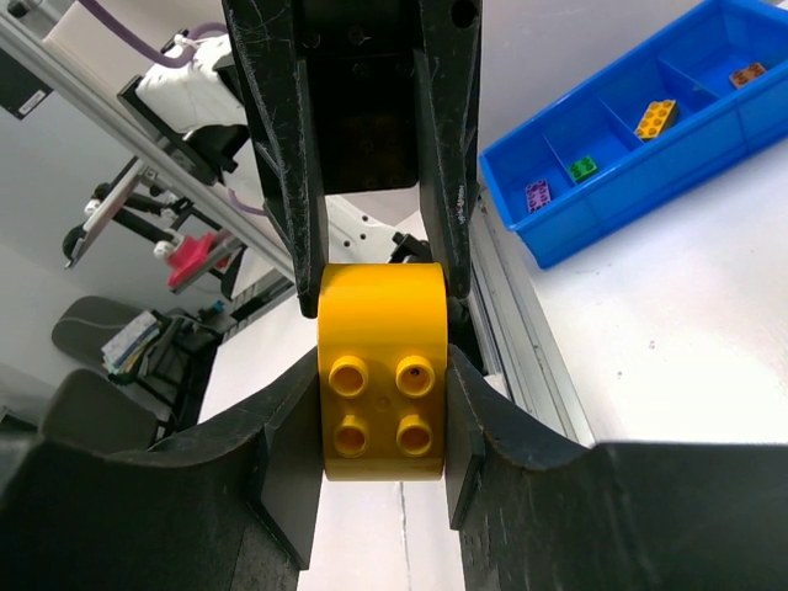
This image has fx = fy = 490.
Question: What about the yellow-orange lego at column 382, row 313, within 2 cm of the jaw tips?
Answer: No.

